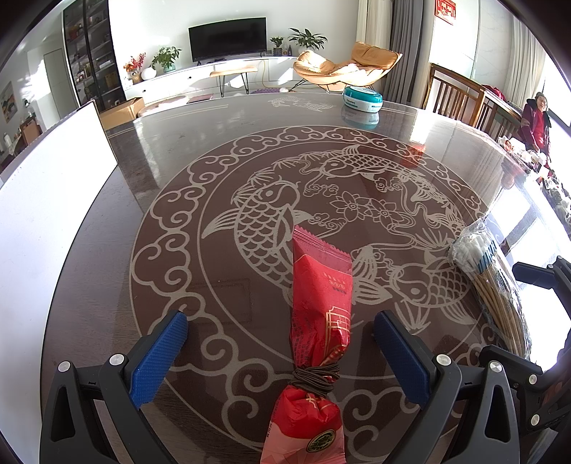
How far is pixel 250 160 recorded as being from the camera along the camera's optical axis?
216mm

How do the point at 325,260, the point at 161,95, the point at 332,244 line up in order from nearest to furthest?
the point at 325,260, the point at 332,244, the point at 161,95

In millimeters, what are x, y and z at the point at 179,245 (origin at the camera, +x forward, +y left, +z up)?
(146, 76, -9)

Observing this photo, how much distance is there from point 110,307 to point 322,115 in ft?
1.162

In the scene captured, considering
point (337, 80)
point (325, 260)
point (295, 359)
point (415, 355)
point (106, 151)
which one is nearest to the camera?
point (415, 355)

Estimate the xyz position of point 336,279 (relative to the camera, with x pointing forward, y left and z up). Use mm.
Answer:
(108, -26, -23)

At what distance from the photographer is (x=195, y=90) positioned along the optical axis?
2.145m

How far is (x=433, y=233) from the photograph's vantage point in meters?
0.159

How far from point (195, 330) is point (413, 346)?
11.1 cm

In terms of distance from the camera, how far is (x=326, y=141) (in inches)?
9.78

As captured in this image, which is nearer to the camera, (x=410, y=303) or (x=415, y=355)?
(x=415, y=355)

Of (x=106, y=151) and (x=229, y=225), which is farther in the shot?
(x=106, y=151)

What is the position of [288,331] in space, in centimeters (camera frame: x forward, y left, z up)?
(11.1, -0.2, -5.3)

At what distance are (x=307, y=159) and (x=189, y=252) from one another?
0.147m

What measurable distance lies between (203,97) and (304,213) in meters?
2.678

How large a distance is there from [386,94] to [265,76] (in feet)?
4.742

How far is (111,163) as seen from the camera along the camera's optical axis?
0.218m

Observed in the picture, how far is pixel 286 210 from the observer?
0.556ft

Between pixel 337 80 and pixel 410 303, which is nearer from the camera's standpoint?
pixel 410 303

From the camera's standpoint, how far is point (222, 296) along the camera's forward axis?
0.403 ft

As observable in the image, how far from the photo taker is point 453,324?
0.356ft

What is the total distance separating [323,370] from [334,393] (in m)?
0.026

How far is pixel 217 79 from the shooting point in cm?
208.4
